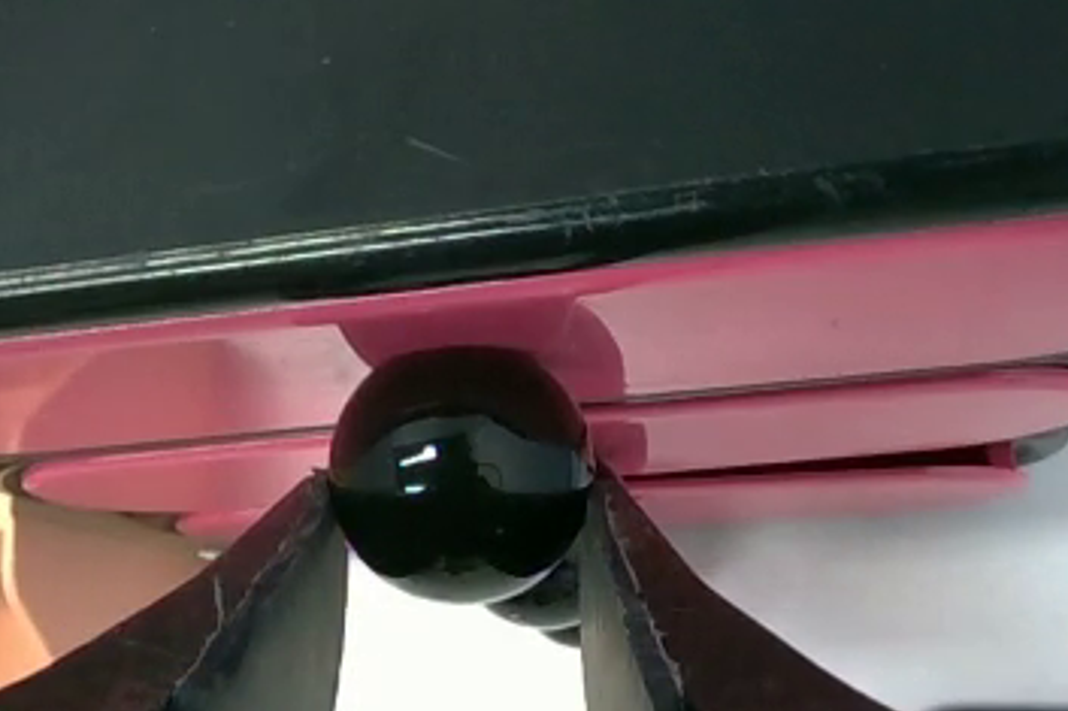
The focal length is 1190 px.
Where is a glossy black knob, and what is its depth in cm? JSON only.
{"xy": [461, 464], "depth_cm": 13.1}
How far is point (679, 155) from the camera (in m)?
0.11
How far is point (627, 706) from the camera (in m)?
0.09
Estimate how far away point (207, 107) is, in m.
0.12
